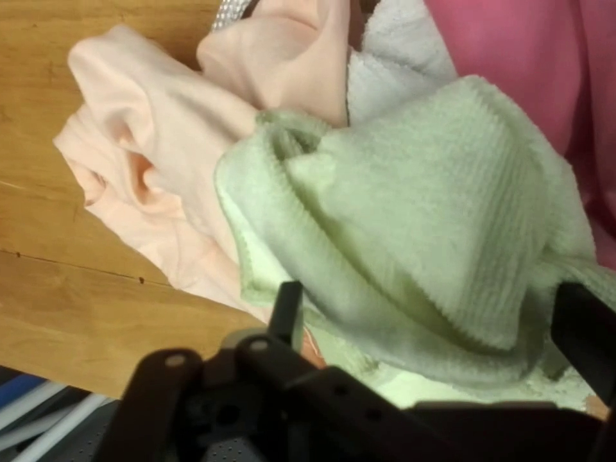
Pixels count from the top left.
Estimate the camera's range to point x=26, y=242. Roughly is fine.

Approximately 45 cm

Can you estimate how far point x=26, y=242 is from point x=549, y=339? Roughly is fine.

Approximately 46 cm

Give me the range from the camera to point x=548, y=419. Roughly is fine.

Approximately 9 cm

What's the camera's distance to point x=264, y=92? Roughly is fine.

Approximately 21 cm

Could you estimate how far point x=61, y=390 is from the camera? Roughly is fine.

Approximately 104 cm

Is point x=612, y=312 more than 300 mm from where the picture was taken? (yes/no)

No

